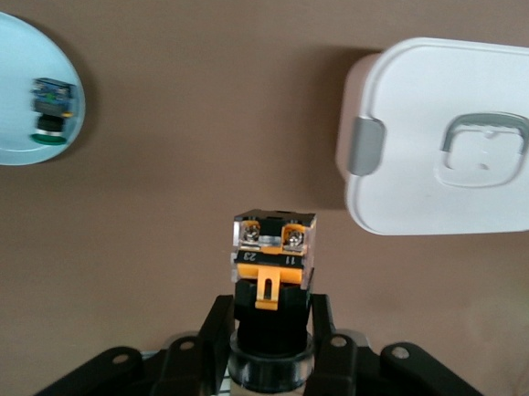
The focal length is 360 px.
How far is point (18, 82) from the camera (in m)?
0.43
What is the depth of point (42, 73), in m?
0.43
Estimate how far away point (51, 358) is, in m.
0.60
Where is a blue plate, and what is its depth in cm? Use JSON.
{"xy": [31, 57], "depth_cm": 42.5}
